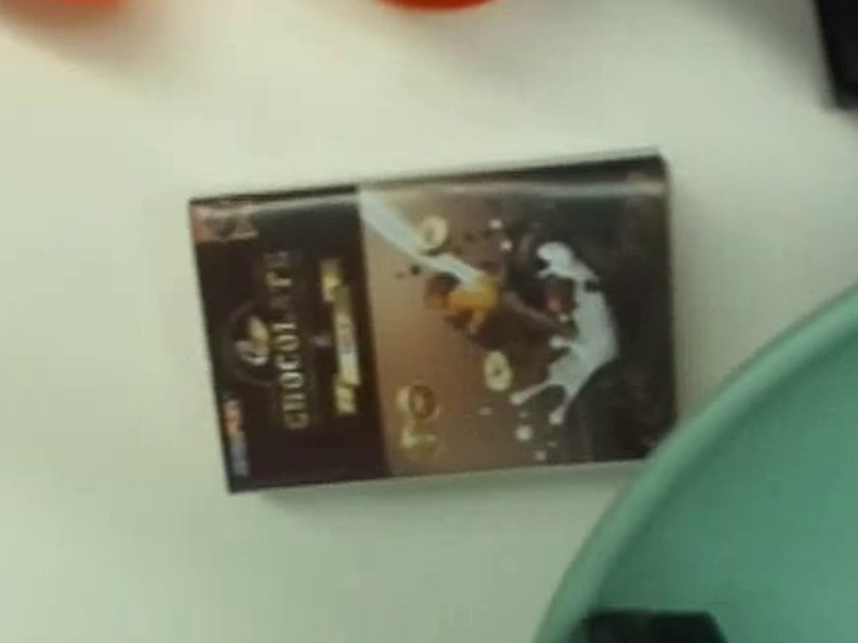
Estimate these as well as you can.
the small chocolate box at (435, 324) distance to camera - 0.226m
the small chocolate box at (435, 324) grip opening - 0.047m
